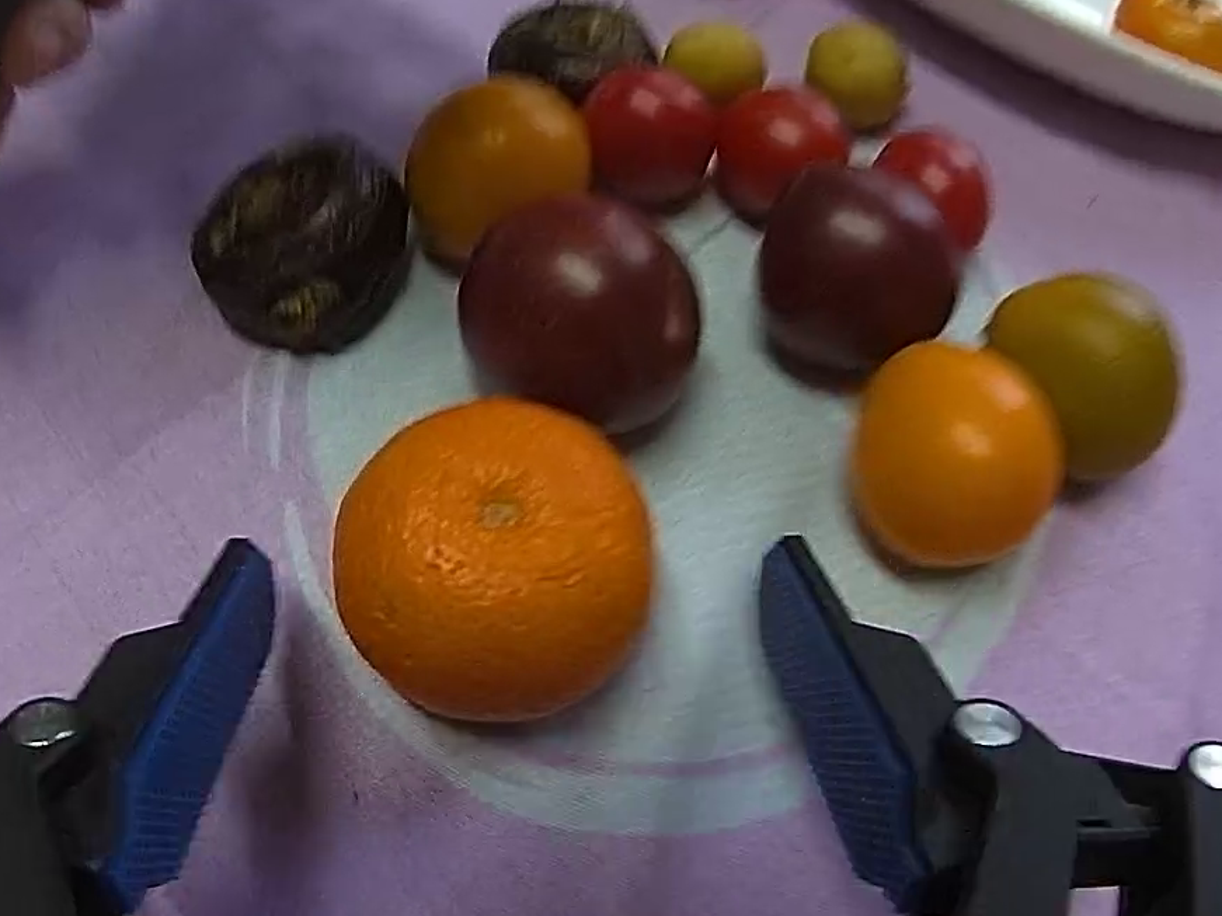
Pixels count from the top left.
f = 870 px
Question: To find the dark brown round fruit at pixel (300, 251) in the image after spotting the orange fruit at pixel (495, 542), should I look right or left?
Answer: left

Question: With x counting up from the image's left edge, would assigning the dark brown wrinkled fruit at pixel (566, 42)'s x to the dark brown round fruit at pixel (300, 251) by mistake give an x that is too large or too small?
Answer: too large

